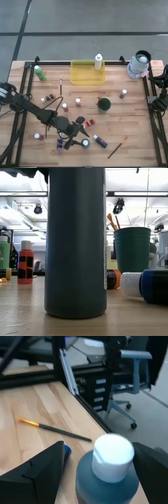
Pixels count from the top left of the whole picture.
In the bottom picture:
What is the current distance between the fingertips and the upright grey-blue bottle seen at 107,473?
0.019 meters
